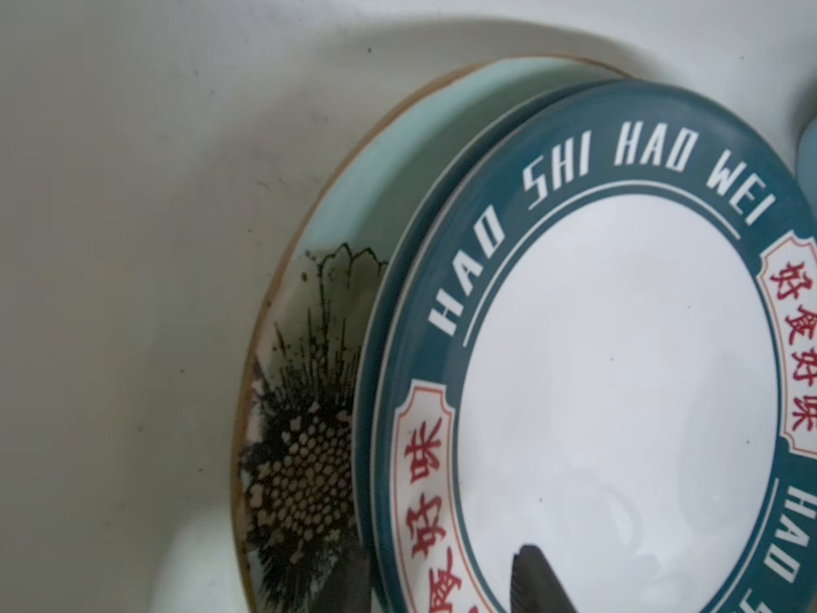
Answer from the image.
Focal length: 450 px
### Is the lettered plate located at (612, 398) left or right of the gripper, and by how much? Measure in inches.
2.0 right

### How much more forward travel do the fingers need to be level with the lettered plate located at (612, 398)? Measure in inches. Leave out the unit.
1.9

